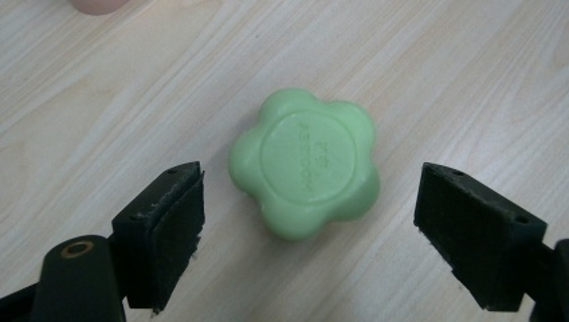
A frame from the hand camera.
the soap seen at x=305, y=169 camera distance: 0.114m
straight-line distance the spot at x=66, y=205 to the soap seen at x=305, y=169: 0.125m
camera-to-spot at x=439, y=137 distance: 0.152m
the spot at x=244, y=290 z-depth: 0.140m
